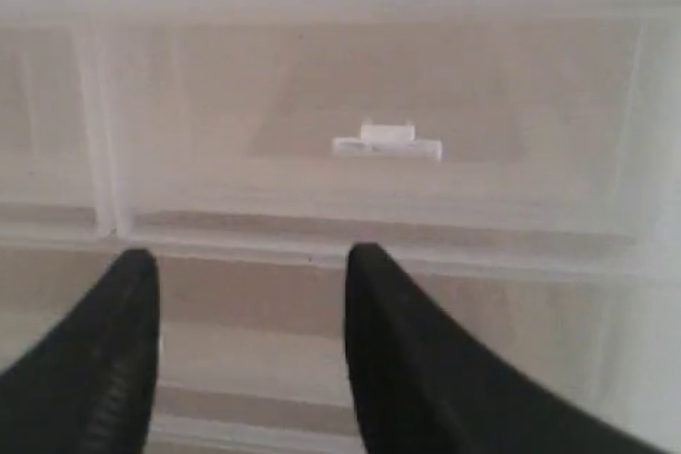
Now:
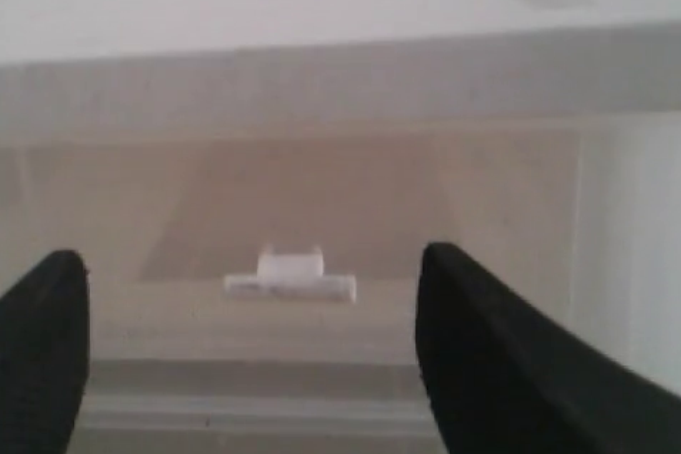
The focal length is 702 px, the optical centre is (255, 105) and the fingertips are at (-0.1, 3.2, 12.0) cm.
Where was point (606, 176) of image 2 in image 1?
[657, 60]
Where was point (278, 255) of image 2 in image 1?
[377, 125]
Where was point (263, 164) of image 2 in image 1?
[366, 51]
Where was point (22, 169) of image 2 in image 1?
[173, 46]
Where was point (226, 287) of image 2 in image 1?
[335, 146]
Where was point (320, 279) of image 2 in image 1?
[412, 143]
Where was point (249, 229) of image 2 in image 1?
[350, 105]
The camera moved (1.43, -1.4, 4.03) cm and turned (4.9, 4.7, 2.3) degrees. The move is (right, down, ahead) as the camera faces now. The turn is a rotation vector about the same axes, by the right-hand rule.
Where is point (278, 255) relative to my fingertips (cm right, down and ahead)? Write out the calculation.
In image 1: (377, 125)
Lens distortion: small
Without the rotation = (377, 125) rotated by (-4.9, -4.7, -2.3) degrees = (321, 181)
Shift in y = 181 − 255 = -74 px
Pixels from centre = 181 − 105 = 76 px
Depth = (focal length × move down − pixels from centre × move ahead) / shift = (702 × (-1.4) − 76 × 4.03) / (-74) = (-982.8 − 306.28) / (-74) = -1289.08 / (-74) = 17.4 cm
Right of the camera = (x − centre x) × depth / focal length = (278 − 255) × 17.4 / 702 = 0.6 cm
Down from the camera = (y − centre y) × depth / focal length = (255 − 105) × 17.4 / 702 = 3.7 cm
Offset = (right, down, depth) − fingertips = (0.6, 3.7, 17.4) − (-0.1, 3.2, 12.0) = (0.7, 0.5, 5.4) cm
Between the fingers? no
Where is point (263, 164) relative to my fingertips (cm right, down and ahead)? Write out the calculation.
In image 1: (366, 51)
Lens distortion: small
Without the rotation = (366, 51) rotated by (-4.9, -4.7, -2.3) degrees = (306, 108)
Shift in y = 108 − 164 = -56 px
Pixels from centre = 108 − 105 = 3 px
Depth = (focal length × move down − pixels from centre × move ahead) / shift = (702 × (-1.4) − 3 × 4.03) / (-56) = (-982.8 − 12.09) / (-56) = -994.89 / (-56) = 17.8 cm
Right of the camera = (x − centre x) × depth / focal length = (263 − 255) × 17.8 / 702 = 0.2 cm
Down from the camera = (y − centre y) × depth / focal length = (164 − 105) × 17.8 / 702 = 1.5 cm
Offset = (right, down, depth) − fingertips = (0.2, 1.5, 17.8) − (-0.1, 3.2, 12.0) = (0.3, -1.7, 5.8) cm
Between the fingers? no
